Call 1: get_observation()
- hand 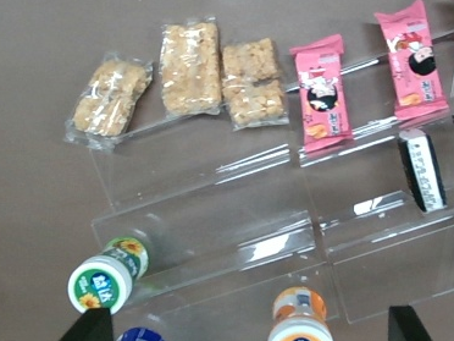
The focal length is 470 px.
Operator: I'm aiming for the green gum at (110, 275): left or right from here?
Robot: left
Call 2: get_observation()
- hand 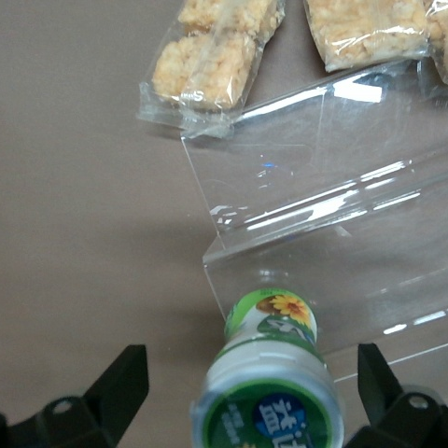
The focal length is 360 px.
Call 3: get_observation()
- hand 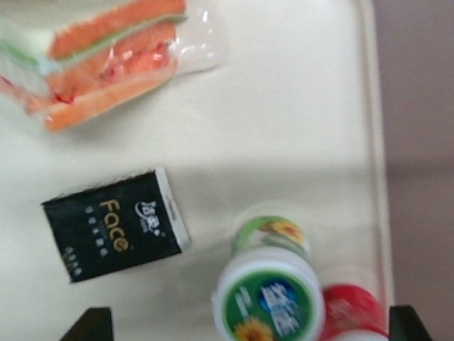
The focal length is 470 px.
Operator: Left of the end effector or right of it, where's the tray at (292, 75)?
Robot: right
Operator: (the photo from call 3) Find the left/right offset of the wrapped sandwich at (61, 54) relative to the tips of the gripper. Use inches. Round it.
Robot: left: 3 inches
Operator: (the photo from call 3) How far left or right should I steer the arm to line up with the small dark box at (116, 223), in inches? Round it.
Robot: left: 4 inches
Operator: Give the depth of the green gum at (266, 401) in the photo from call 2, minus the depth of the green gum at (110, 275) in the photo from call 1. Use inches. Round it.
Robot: -12 inches
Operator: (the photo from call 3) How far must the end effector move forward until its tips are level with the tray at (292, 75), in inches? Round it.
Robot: 6 inches
